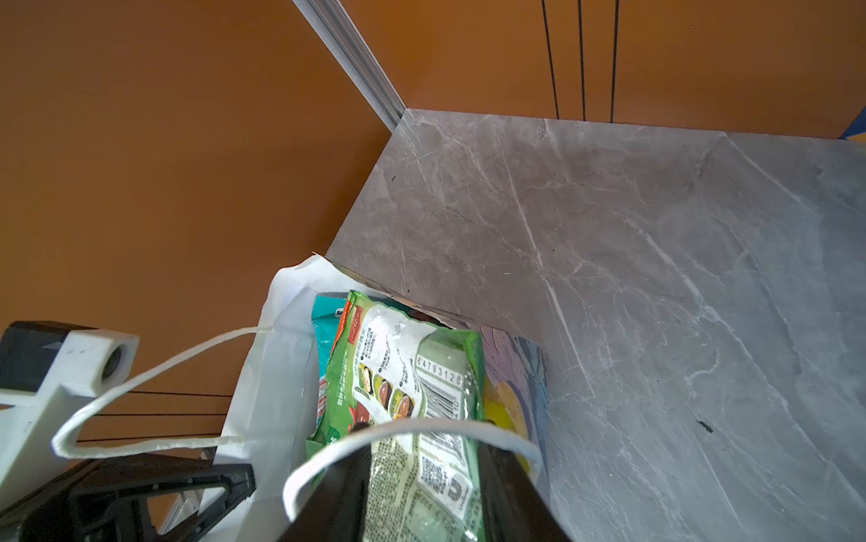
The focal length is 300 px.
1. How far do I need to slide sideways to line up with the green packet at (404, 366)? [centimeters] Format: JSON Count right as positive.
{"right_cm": -1}
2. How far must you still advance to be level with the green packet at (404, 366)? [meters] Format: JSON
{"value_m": 0.06}
